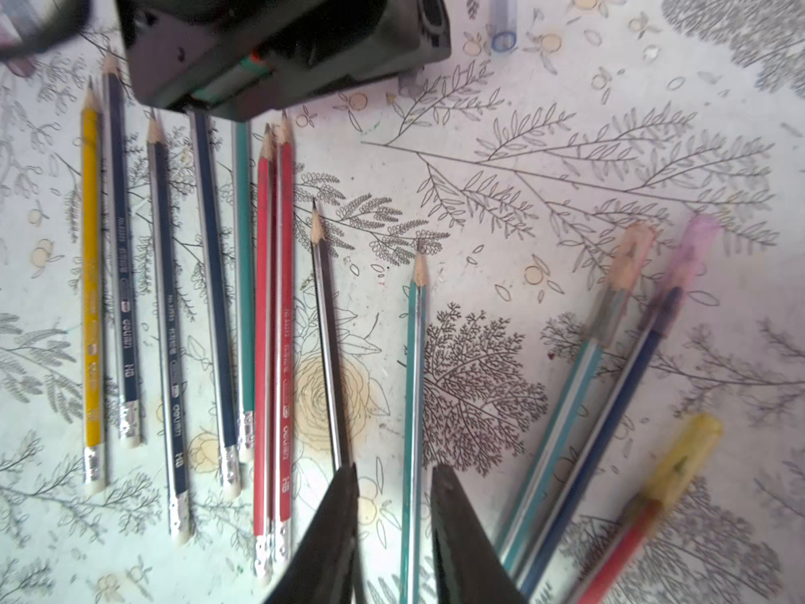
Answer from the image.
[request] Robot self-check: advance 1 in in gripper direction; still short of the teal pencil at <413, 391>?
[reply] yep
